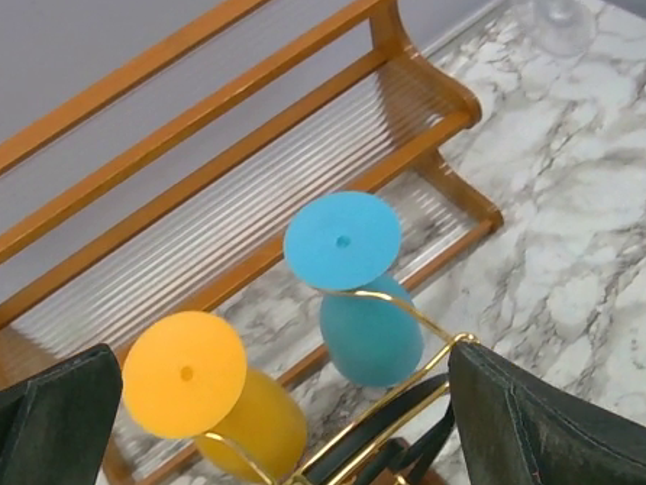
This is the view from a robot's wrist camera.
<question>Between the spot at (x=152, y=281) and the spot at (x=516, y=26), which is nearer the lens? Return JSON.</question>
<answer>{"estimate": "spot at (x=152, y=281)"}</answer>
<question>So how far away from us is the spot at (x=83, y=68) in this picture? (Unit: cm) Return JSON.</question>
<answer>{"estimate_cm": 55.8}</answer>
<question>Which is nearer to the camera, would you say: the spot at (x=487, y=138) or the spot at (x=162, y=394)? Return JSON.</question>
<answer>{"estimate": "spot at (x=162, y=394)"}</answer>
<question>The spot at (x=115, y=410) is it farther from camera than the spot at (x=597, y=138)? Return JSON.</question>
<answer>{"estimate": false}</answer>
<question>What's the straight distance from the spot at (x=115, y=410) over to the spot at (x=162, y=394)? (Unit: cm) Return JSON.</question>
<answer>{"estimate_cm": 18.5}</answer>
